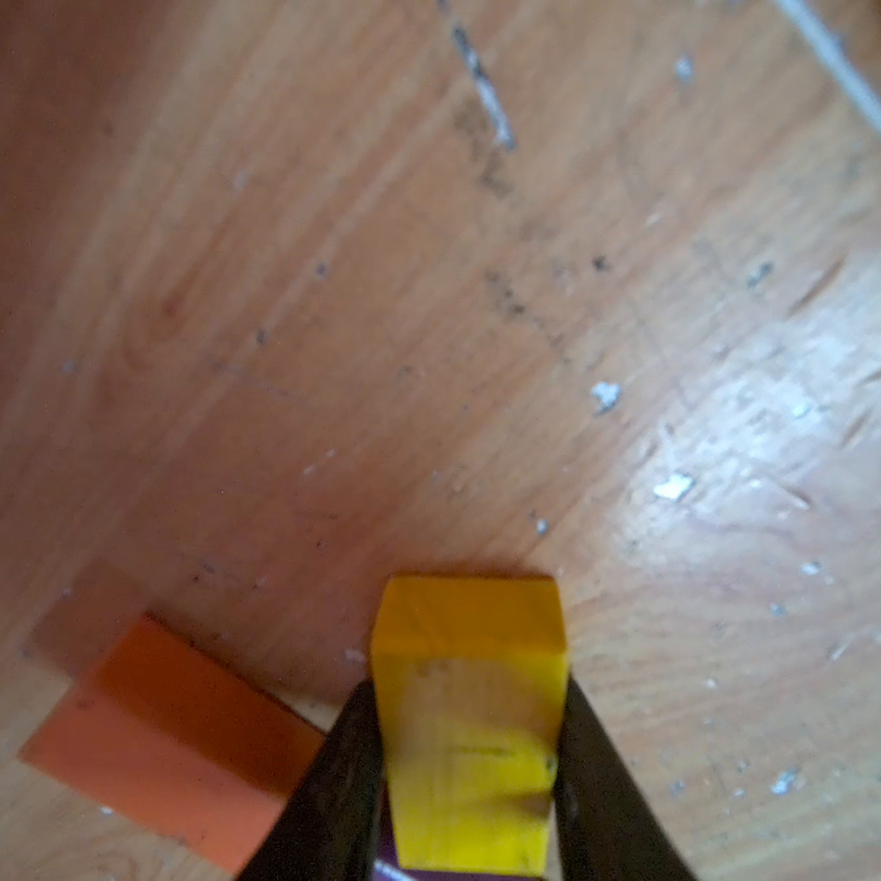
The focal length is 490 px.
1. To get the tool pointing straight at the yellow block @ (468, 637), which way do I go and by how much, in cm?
right: 0.0 / up: 3.0
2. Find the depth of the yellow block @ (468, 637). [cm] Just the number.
7.1
